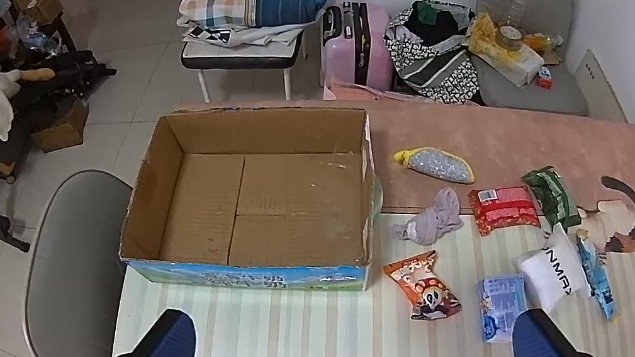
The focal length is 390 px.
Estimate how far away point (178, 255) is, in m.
0.556
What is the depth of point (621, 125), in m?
0.730
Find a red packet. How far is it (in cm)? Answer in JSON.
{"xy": [505, 208], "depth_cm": 59.0}
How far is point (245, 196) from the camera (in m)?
0.614
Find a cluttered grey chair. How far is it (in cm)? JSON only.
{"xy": [532, 46], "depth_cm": 119.6}
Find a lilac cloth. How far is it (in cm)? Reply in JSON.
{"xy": [431, 220], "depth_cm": 56.0}
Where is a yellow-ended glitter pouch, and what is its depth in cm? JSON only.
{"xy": [438, 164], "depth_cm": 62.0}
